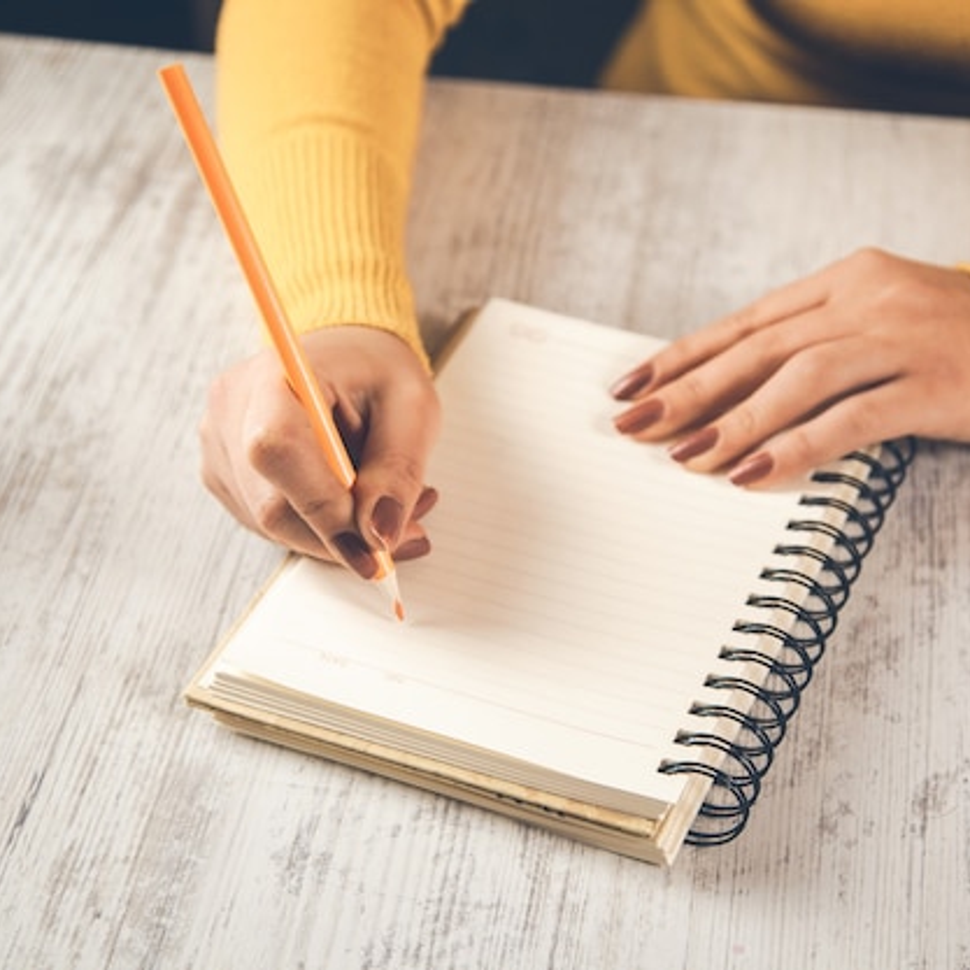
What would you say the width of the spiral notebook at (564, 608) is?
about 6.1 inches
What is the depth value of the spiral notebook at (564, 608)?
about 21.5 inches
